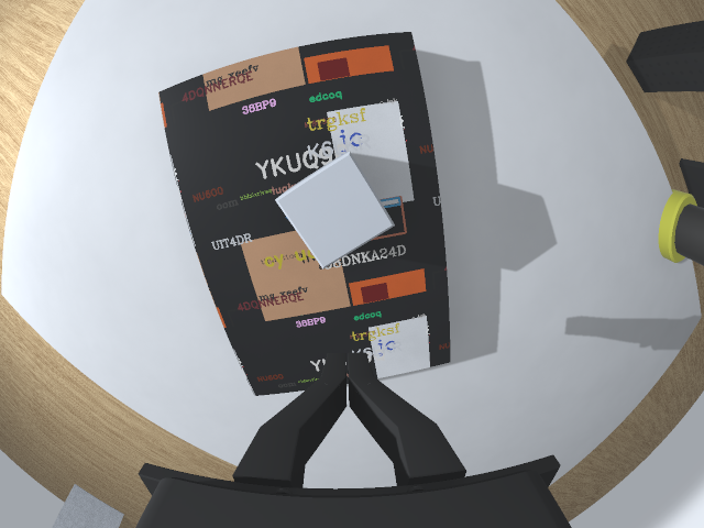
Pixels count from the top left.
The book at (257, 251) is at a depth of 0.20 metres.
Going straight from the cube at (334, 210) to the book at (257, 251) covers 0.07 metres.
The estimated distance from the spot at pixel (188, 112) to the spot at pixel (277, 122) is 0.06 metres.
The distance between the lens and the cube at (334, 210) is 0.15 metres.
Depth comparison of the spot at pixel (525, 228) and the spot at pixel (185, 63): the farther is the spot at pixel (525, 228).
